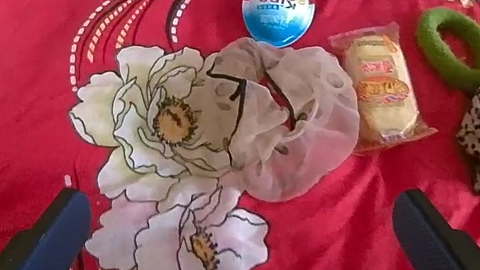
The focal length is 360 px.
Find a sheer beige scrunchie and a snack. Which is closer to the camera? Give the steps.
Sheer beige scrunchie: pixel (297, 101), depth ~ 16.9 cm
Snack: pixel (278, 11), depth ~ 22.5 cm
Compare the depths: 16.9 < 22.5
Answer: sheer beige scrunchie
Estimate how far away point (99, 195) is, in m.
0.17
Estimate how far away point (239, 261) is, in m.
0.15
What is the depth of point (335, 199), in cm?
17.3
